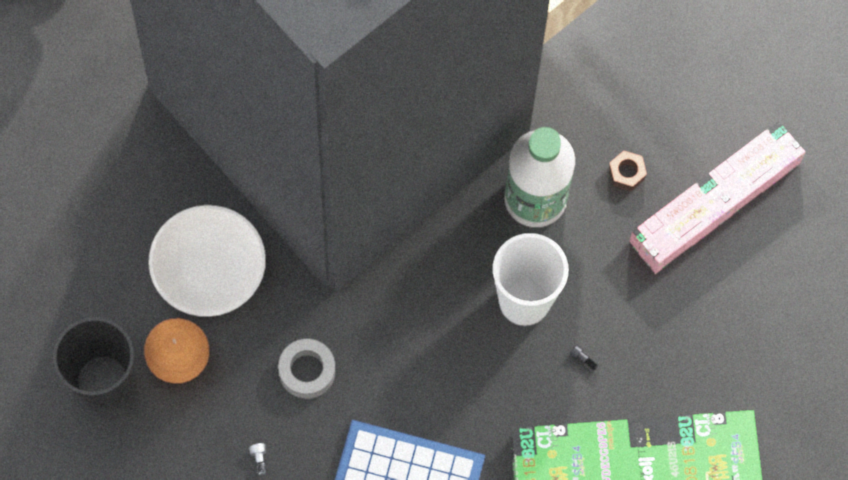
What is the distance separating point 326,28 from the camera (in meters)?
2.064

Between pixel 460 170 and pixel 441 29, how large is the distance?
41.3cm

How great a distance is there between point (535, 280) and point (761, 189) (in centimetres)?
23.9

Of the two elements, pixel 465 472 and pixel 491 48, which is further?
pixel 465 472

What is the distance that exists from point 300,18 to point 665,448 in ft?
2.234

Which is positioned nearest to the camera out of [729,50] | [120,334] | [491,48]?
[491,48]

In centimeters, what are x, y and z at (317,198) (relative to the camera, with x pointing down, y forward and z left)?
(-3.6, 237.1, 9.3)

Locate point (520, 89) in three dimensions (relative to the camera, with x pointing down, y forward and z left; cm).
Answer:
(-14.0, 251.0, -9.0)

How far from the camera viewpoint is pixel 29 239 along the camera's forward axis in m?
2.623

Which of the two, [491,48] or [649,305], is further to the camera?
[649,305]

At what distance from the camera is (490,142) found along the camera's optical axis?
101.73 inches

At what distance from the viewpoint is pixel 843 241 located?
2637 millimetres

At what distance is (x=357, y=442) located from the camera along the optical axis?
2549 millimetres

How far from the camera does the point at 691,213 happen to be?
2.607 meters

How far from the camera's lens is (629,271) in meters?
2.624

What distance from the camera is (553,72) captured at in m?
2.686

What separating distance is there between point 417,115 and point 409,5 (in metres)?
0.264
